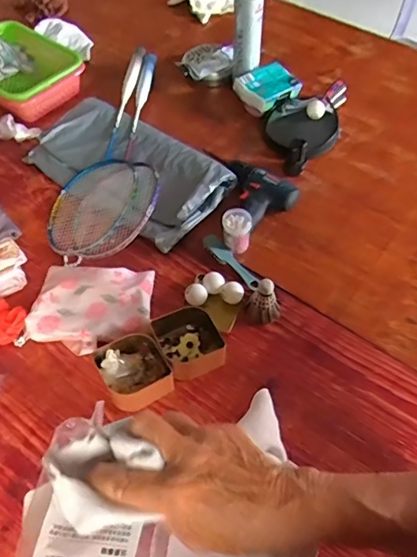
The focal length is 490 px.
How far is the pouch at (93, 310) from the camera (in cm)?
85.7
